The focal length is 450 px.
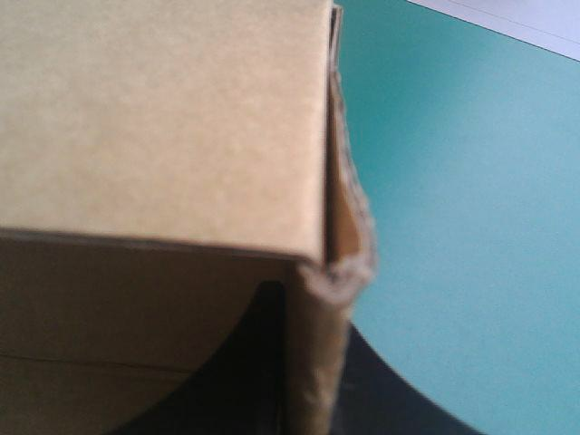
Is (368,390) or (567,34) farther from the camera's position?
(567,34)

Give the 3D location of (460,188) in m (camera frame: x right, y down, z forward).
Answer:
(0.120, -0.005, 0.314)

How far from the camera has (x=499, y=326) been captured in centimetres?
25.4

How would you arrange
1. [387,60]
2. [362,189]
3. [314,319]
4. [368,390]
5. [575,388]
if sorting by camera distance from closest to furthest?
1. [368,390]
2. [314,319]
3. [575,388]
4. [362,189]
5. [387,60]

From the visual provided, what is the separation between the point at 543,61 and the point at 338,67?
0.19m

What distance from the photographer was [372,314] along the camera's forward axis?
255 mm

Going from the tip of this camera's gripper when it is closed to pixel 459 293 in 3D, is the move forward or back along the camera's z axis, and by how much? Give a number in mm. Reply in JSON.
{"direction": "forward", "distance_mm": 143}

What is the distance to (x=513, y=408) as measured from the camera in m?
0.23

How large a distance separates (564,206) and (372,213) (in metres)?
0.13

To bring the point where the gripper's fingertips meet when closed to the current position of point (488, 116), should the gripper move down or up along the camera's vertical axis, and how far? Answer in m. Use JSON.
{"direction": "up", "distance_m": 0.096}

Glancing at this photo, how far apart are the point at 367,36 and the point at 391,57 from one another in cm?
3.6

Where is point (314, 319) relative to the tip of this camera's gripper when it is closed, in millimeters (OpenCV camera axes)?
(4, -6, -26)

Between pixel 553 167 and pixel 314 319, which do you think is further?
pixel 553 167

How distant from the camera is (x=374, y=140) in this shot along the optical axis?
1.110ft

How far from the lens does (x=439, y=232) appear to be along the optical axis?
291 mm

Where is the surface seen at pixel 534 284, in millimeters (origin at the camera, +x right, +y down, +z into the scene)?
(147, 53, 271)

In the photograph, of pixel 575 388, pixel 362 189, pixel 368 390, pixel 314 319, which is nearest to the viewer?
pixel 368 390

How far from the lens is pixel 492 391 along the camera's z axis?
23.2 centimetres

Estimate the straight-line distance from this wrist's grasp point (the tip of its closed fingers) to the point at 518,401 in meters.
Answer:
0.17

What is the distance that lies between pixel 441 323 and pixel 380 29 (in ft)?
0.96

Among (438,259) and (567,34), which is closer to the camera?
(438,259)

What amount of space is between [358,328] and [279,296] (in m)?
0.16

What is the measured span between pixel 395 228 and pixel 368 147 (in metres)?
0.07

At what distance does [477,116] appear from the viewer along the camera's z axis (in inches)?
14.24

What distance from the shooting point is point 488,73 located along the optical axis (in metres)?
0.40

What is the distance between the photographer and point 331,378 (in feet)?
0.25

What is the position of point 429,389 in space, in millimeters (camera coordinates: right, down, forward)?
(72, 99, 231)
